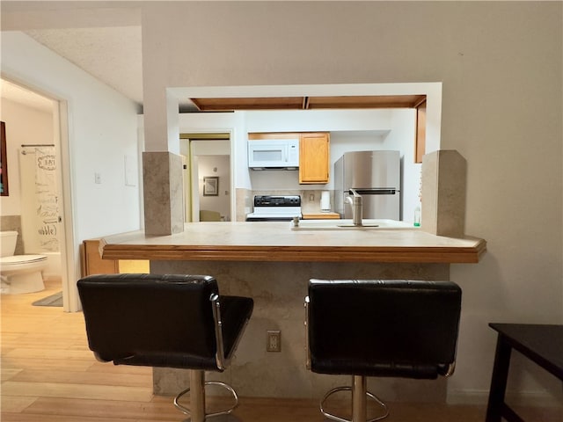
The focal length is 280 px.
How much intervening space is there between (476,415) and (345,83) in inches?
71.7

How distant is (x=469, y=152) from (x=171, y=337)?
1.55 meters

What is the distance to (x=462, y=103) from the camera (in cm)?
140

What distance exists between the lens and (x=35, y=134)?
3.61 meters

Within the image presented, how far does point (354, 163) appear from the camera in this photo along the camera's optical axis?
3428 millimetres

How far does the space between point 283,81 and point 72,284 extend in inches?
110

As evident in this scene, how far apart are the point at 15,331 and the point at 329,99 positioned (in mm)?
3132

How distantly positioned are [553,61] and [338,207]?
2.86m

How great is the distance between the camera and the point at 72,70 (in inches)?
105

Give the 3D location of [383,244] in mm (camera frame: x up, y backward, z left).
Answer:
(-138, -1146, -419)

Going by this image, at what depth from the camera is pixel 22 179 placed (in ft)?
11.9

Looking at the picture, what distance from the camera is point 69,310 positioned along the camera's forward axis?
2.74m

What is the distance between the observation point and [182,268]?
1.51 metres

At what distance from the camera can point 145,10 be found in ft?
4.68

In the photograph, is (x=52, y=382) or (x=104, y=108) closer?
(x=52, y=382)

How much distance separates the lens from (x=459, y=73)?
1.39 metres

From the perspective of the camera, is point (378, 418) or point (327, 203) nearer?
point (378, 418)

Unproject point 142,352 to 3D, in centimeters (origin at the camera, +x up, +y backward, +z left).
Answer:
(-47, -93, 46)

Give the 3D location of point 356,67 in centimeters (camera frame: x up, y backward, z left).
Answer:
(73, -142, -38)

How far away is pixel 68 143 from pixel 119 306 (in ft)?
8.09

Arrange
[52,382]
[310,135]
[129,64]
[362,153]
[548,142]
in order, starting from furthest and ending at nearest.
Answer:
[310,135], [362,153], [129,64], [52,382], [548,142]

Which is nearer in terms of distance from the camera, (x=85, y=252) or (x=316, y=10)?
(x=316, y=10)

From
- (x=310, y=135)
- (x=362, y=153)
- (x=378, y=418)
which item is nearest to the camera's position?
(x=378, y=418)
